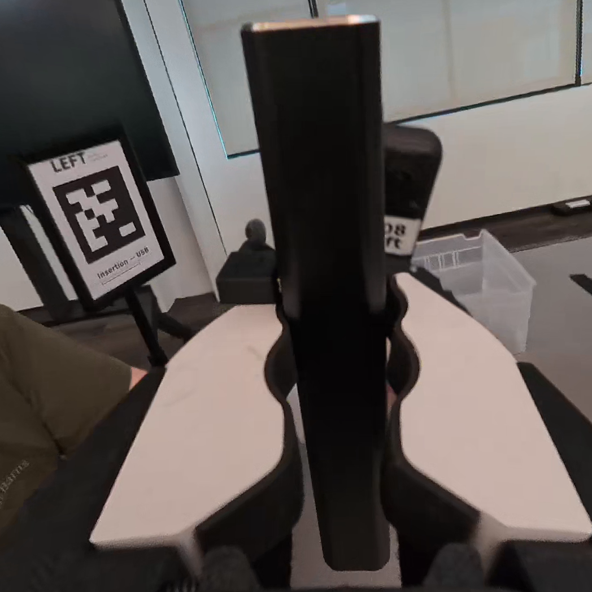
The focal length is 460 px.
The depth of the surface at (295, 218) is 0.10 m.
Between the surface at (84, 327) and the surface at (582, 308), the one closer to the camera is the surface at (582, 308).
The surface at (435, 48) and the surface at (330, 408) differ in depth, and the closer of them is the surface at (330, 408).
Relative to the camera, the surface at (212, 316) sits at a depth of 2.70 m.
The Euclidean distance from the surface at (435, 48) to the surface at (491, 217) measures 1.13 m.
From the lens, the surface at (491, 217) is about 3.04 m away.
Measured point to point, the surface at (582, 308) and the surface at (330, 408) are 0.63 m apart.
